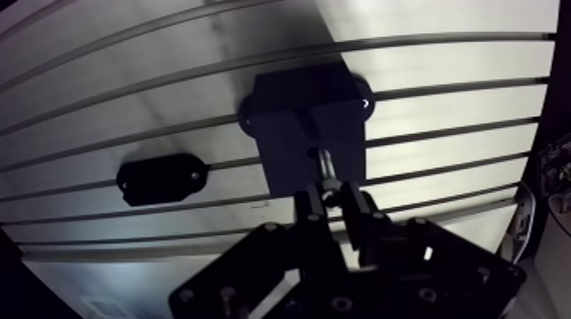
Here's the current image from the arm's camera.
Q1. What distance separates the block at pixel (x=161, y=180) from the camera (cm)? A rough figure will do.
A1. approximately 31 cm

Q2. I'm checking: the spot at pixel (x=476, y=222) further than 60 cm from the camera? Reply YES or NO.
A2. NO

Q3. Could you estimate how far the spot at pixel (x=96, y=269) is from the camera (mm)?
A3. approximately 427 mm

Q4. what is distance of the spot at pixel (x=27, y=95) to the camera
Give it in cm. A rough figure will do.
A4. approximately 26 cm

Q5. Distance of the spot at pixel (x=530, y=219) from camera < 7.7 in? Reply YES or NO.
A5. NO

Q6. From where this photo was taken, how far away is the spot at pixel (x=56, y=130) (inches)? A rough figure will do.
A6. approximately 11 in

